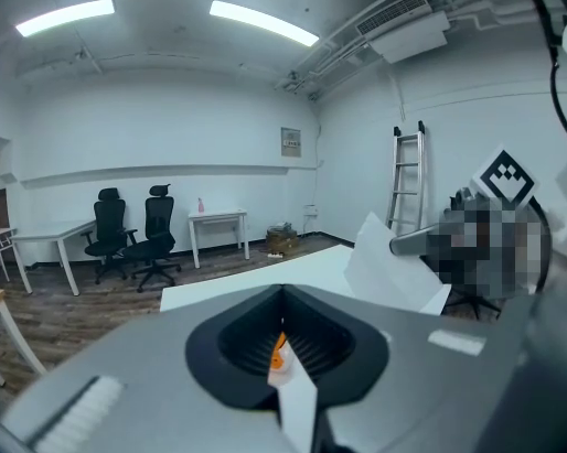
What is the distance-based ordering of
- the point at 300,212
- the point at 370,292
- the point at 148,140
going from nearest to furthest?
the point at 370,292
the point at 148,140
the point at 300,212

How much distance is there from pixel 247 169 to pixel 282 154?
0.627m

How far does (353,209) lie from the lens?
94.41 inches

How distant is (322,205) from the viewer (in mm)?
2926

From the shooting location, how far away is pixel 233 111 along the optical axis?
1999 millimetres

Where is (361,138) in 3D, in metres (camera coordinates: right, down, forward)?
(1.112, -1.227, 2.045)

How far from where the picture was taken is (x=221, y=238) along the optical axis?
244.5 cm

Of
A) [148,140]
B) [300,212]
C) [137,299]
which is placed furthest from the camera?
[300,212]

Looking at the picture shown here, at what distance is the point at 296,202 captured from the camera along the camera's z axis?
2.848 m

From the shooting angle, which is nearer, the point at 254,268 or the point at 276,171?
the point at 254,268

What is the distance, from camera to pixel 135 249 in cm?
139.9

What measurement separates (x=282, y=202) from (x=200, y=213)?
52.28 inches

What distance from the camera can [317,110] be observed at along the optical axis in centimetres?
257.8

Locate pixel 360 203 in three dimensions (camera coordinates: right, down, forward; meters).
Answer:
(1.108, -0.319, 2.279)

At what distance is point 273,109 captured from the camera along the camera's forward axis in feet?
7.403

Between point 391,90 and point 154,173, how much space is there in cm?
324.7

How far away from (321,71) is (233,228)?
8.916ft

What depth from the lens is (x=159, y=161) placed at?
1.734 meters

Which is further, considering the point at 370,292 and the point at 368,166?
the point at 368,166

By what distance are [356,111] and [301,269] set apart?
247.4cm

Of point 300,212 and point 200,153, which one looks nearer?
point 200,153

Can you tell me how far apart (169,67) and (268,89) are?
1.525 m

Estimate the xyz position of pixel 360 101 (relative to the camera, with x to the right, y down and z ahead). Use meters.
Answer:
(1.122, -1.764, 1.894)
